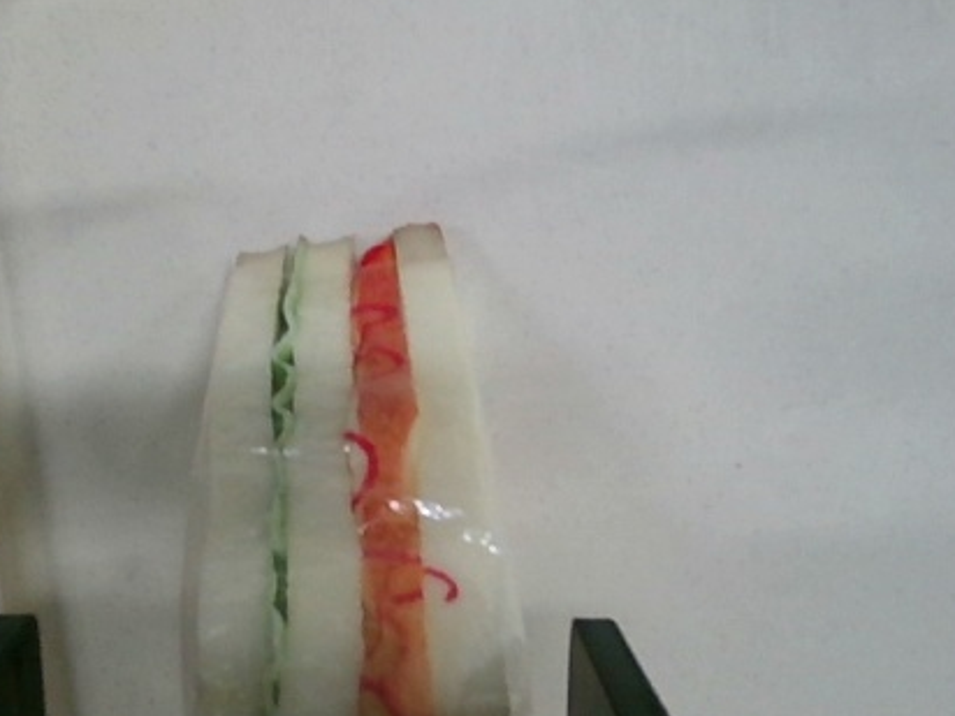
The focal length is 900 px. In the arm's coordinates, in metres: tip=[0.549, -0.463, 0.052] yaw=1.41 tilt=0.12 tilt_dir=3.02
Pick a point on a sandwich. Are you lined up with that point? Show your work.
Sandwich: at (362, 592)
Spot straight below the gripper: (312, 633)
Error right in the image ≈ 0.009 m
Error up in the image ≈ 0.013 m
Image right, in the arm's axes = (cos(yaw), sin(yaw)) = (cos(1.41), sin(1.41)) = (0.160, 0.987)
Image up, in the arm's axes = (-sin(yaw), cos(yaw)) = (-0.987, 0.160)
Move = error right × image right + error up × image up = 0.009 × (0.160, 0.987) + 0.013 × (-0.987, 0.160) = (-0.011, 0.011) m
Target = tip + move = (0.549, -0.463) + (-0.011, 0.011) = (0.538, -0.452) m
Length of the move = √((-0.011)² + 0.011²) = 0.016 m
Lined up (within 0.02 m)? 0.016 < 0.02, so yes
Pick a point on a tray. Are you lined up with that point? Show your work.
Tray: at (745, 128)
Spot straight below the gripper: (312, 633)
Error right in the image ≈ 0.096 m
Error up in the image ≈ 0.099 m
Image right, in the arm's axes = (cos(yaw), sin(yaw)) = (cos(1.41), sin(1.41)) = (0.160, 0.987)
Image up, in the arm's axes = (-sin(yaw), cos(yaw)) = (-0.987, 0.160)
Move = error right × image right + error up × image up = 0.096 × (0.160, 0.987) + 0.099 × (-0.987, 0.160) = (-0.082, 0.111) m
Target = tip + move = (0.549, -0.463) + (-0.082, 0.111) = (0.467, -0.352) m
Length of the move = √((-0.082)² + 0.111²) = 0.138 m
Lined up (within 0.02 m)? 0.138 ≥ 0.02, so no
